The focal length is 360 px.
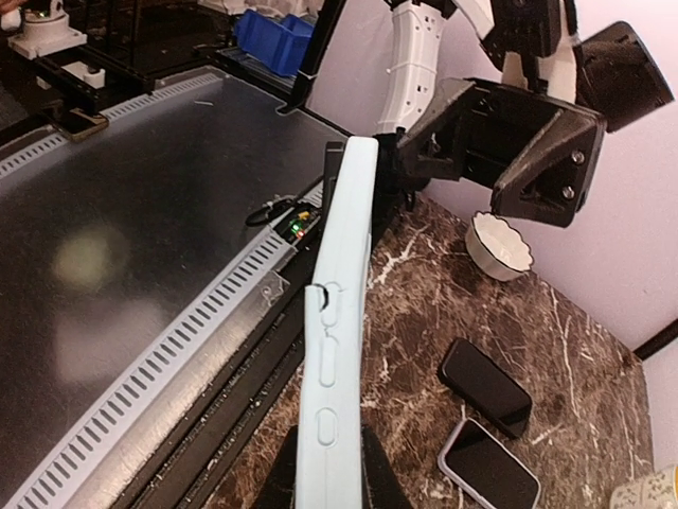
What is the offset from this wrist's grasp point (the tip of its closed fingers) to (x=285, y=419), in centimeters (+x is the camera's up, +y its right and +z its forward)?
(-10.0, -4.1, 22.0)

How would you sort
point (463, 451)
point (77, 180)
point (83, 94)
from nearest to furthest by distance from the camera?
point (463, 451)
point (77, 180)
point (83, 94)

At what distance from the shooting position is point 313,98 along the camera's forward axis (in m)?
0.705

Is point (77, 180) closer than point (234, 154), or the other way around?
point (77, 180)

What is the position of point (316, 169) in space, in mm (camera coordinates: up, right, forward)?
(141, -21, 585)

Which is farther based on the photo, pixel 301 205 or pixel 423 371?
pixel 301 205

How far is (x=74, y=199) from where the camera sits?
1.226 ft

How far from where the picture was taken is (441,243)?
580mm

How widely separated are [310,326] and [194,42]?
3.302 m

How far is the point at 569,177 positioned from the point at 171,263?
37.4 centimetres

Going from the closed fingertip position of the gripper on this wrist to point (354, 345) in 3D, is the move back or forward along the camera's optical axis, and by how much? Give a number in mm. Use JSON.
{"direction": "back", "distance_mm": 17}

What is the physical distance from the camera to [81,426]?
0.769 ft

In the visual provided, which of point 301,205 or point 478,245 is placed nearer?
point 301,205

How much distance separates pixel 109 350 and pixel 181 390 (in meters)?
0.079

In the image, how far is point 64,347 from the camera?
26.9 cm

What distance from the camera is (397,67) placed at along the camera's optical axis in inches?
16.74

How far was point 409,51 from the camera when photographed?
0.410m

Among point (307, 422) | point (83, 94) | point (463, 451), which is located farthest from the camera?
point (83, 94)

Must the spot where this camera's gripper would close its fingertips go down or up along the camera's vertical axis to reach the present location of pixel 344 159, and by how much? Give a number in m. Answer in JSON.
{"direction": "up", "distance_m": 0.086}

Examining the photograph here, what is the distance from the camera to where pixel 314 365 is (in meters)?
0.072

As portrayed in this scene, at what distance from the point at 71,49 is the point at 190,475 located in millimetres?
833

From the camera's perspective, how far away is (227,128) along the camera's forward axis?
0.576 meters

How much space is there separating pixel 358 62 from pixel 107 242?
1.766 ft

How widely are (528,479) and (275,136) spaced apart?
2.114 ft

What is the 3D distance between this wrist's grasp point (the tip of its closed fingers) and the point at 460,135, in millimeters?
174

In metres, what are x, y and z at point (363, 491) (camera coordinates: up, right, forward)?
(-0.048, 0.007, 0.064)

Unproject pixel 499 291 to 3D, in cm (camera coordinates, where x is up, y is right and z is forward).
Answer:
(-5.9, 28.3, 55.7)
